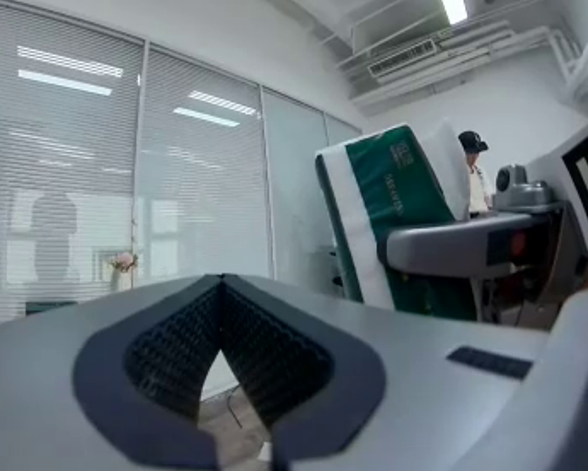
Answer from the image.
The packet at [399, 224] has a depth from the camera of 164mm.
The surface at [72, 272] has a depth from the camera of 959mm.
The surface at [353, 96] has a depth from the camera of 3535mm.
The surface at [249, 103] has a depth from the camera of 1839mm.
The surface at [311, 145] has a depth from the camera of 2534mm.
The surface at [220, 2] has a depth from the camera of 1555mm.
